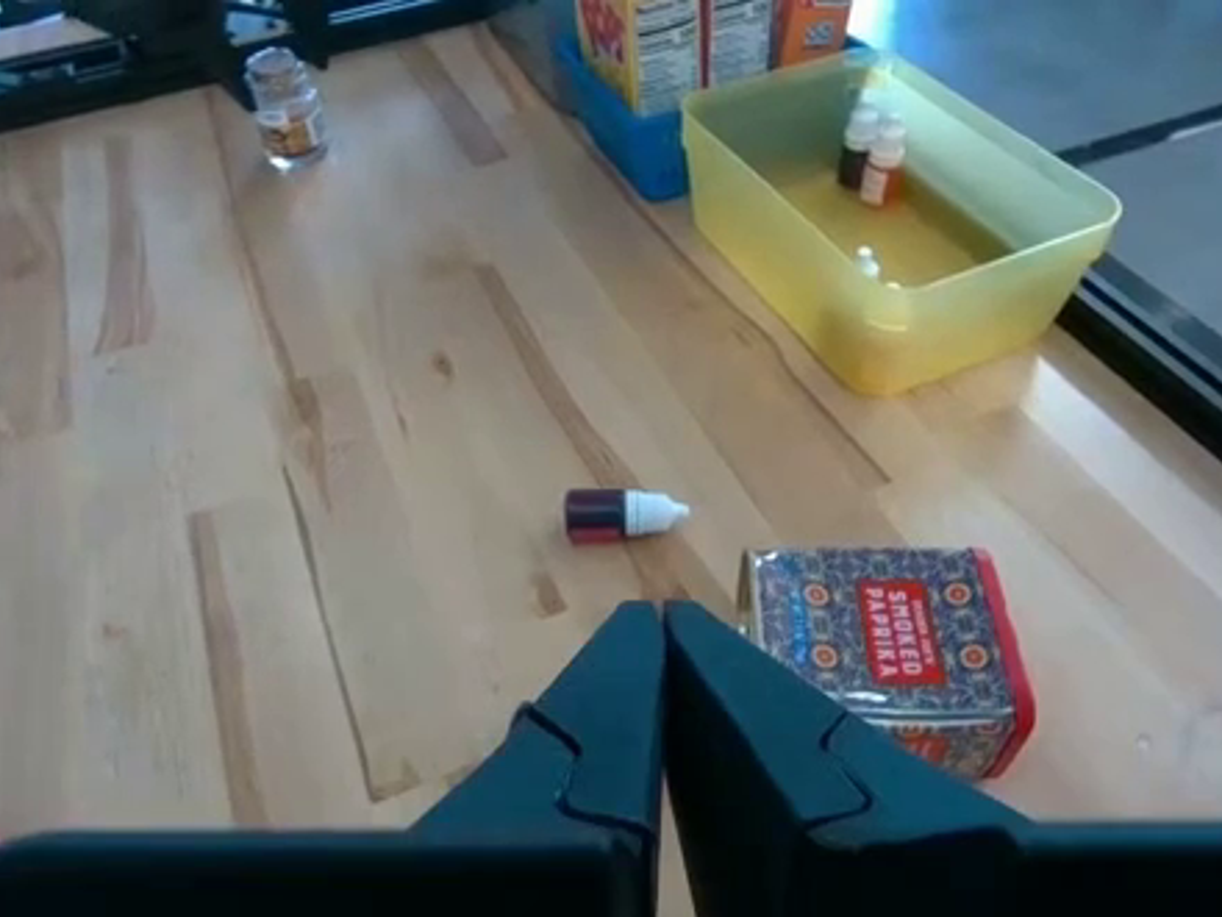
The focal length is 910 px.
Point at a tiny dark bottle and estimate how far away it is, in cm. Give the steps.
Pixel: (620, 515)
Endpoints: (565, 516), (687, 516)
Apparent size = 687 - 565 = 122 px
Real size ≈ 4.8 cm
Distance from the camera = focal length * real size / apparent size = 910 * 4.8 / 122 = 35.8 cm
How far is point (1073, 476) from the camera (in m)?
0.369
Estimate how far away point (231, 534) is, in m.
0.375
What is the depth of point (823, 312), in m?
0.398
